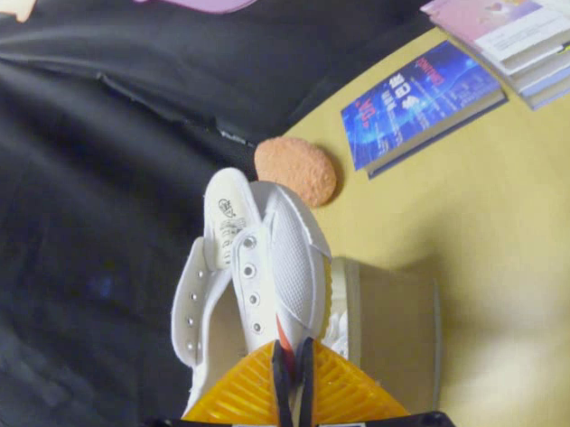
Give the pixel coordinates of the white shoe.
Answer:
(279, 256)

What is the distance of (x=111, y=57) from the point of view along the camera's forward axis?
24.32 inches

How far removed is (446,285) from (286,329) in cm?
27.7

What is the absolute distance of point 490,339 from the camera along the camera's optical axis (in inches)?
9.57

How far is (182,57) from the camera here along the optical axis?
654mm

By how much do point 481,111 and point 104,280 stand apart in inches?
31.44

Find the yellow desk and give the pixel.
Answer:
(569,256)

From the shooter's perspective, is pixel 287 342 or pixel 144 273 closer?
pixel 287 342

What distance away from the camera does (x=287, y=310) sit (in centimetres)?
13.0

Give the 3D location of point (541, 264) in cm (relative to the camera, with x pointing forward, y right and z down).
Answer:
(22.4, 27.4, 5.7)

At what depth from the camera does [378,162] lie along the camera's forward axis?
0.43m

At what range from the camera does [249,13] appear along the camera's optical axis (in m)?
0.55

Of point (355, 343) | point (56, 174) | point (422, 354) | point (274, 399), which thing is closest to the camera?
point (274, 399)

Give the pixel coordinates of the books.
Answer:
[523, 41]

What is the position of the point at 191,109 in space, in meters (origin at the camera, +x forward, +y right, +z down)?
(0.808, -0.278, -0.359)

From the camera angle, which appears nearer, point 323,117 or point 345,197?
point 345,197

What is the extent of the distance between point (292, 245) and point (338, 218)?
14.83 inches

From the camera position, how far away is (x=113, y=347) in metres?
0.52

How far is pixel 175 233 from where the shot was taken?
28.29 inches

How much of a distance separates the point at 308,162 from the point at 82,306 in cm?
59.3
